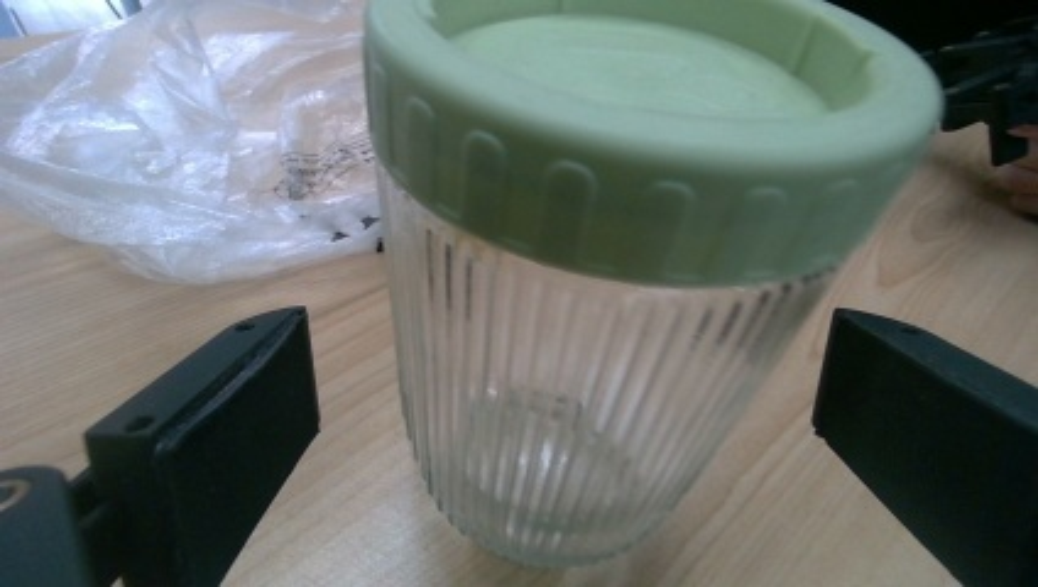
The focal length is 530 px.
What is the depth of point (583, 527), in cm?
10.7
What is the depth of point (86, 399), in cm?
17.8
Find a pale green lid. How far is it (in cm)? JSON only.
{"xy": [664, 140], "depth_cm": 5.1}
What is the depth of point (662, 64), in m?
0.090
